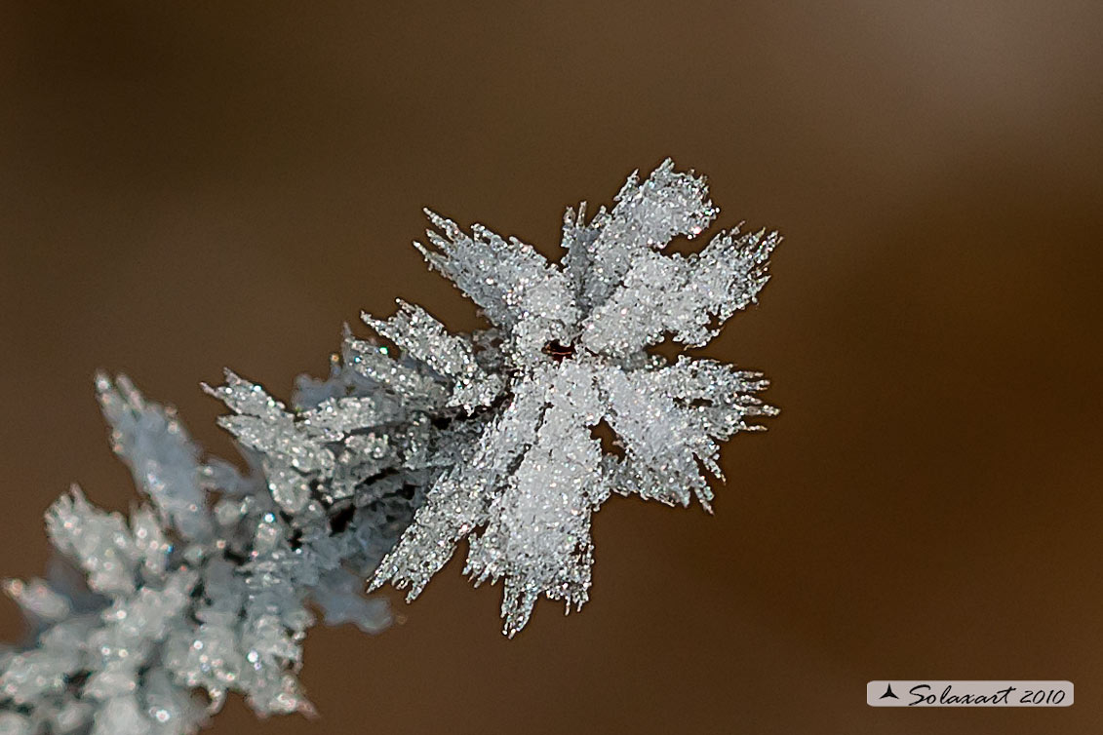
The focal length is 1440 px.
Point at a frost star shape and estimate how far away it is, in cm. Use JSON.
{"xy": [577, 385], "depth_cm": 4.2}
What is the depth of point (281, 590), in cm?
4.2
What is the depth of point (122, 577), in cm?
4.1
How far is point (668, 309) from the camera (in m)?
0.043
